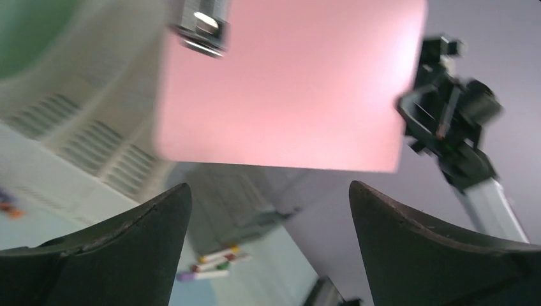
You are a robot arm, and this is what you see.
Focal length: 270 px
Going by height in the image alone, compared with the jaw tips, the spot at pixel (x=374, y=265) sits lower.
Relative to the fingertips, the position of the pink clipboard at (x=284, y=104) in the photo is higher.
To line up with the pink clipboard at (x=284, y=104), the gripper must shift right.
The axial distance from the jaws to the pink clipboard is 135 millimeters.
